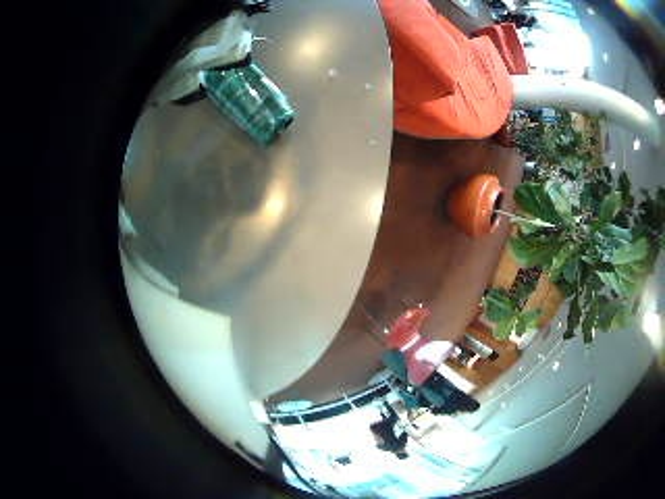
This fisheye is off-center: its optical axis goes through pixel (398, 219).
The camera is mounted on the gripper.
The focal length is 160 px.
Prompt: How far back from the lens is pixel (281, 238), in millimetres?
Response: 125

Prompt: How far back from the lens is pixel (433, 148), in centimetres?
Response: 128.5

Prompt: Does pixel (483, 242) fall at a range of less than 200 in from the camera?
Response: Yes.

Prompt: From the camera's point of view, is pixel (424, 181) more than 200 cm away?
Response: No.

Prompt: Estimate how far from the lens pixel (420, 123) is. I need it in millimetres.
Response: 823

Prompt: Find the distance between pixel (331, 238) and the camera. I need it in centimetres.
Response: 16.0

